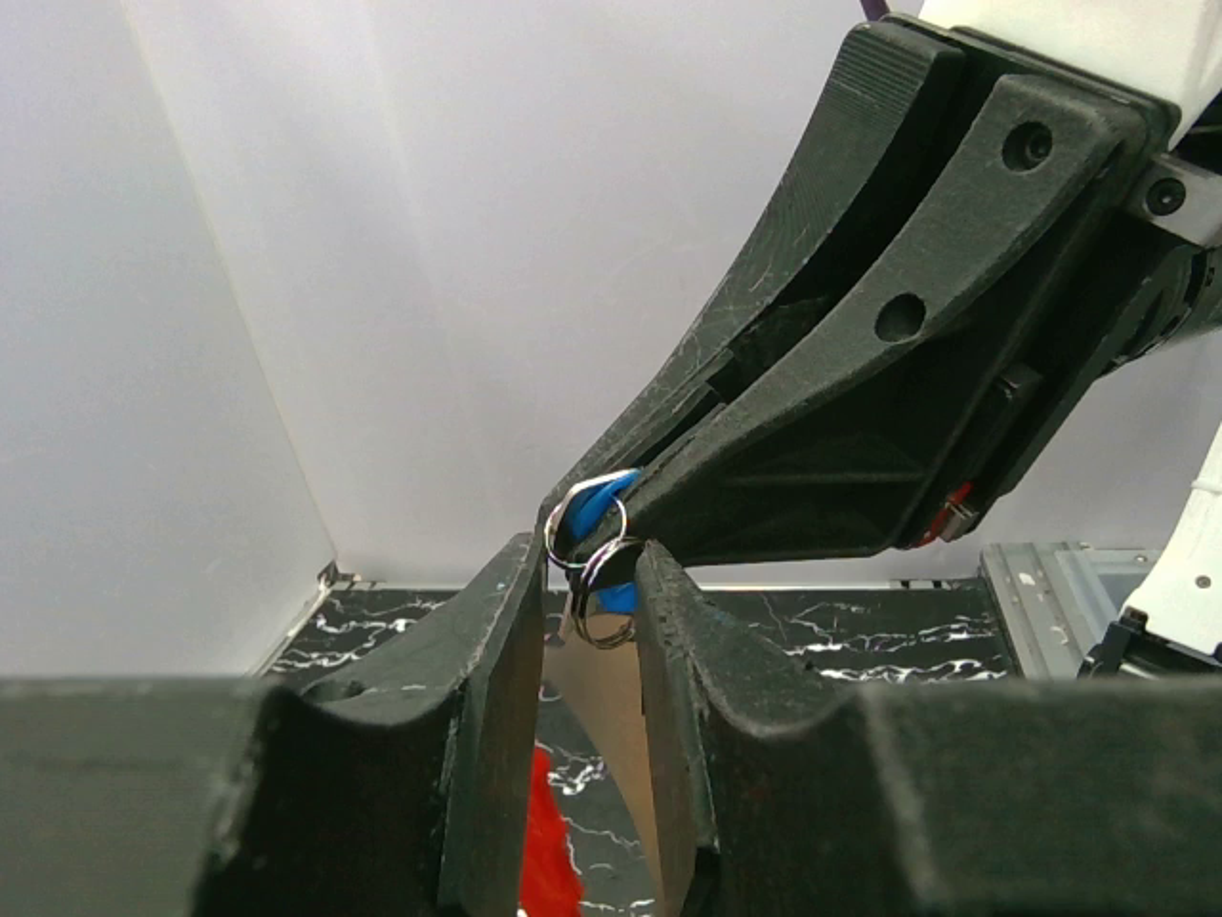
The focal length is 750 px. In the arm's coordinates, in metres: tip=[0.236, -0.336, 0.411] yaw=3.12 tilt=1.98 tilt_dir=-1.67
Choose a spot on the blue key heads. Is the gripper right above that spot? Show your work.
Blue key heads: pixel (589, 512)
Spot straight below the gripper: (587, 558)
Offset right in the picture ≈ 0.001 m
Offset up in the picture ≈ 0.006 m
Picture right, in the arm's axes = (cos(yaw), sin(yaw)) = (cos(3.12), sin(3.12)) = (-1.000, 0.022)
Picture up, in the arm's axes = (-sin(yaw), cos(yaw)) = (-0.022, -1.000)
Move = offset right * picture right + offset up * picture up = 0.001 * (-1.000, 0.022) + 0.006 * (-0.022, -1.000) = (-0.001, -0.006) m
Target = tip + move = (0.236, -0.336) + (-0.001, -0.006) = (0.235, -0.342) m
Distance to move = sqrt((-0.001)^2 + (-0.006)^2) = 0.006 m
Lined up (within 0.02 m)? 0.006 < 0.02, so yes
